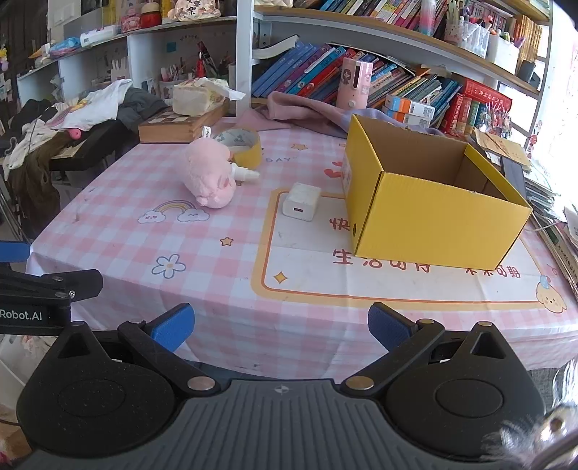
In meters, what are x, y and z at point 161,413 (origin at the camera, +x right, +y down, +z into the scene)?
(-0.024, 0.035, 0.043)

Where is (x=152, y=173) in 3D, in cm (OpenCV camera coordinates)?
(-23.6, -12.5, 45.1)

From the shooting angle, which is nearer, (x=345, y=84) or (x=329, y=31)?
(x=345, y=84)

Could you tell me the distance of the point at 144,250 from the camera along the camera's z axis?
31.1 centimetres

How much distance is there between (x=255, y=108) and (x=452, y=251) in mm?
607

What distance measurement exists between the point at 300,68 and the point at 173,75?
0.462 m

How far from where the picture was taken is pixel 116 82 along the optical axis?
1.955ft

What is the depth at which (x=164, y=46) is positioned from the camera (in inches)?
31.42

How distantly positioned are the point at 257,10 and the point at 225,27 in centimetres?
33.5

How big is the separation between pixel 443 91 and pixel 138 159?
86.9cm

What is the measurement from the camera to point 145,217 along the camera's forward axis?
1.176 feet

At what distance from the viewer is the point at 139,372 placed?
0.054m

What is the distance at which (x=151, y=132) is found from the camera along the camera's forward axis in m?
0.544

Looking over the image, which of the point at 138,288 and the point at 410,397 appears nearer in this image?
the point at 410,397

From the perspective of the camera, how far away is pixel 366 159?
0.304m

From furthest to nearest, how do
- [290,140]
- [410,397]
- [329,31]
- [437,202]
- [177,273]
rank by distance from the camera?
1. [329,31]
2. [290,140]
3. [177,273]
4. [437,202]
5. [410,397]

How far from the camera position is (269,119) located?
0.620 meters

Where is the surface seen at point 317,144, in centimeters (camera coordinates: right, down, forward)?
(8.5, -22.1, 58.6)

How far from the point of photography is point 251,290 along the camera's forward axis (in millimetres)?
280

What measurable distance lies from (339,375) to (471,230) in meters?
0.255

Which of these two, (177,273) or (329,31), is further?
(329,31)

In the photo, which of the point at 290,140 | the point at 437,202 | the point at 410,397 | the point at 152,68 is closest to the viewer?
the point at 410,397

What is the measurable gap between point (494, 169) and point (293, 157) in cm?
37.9
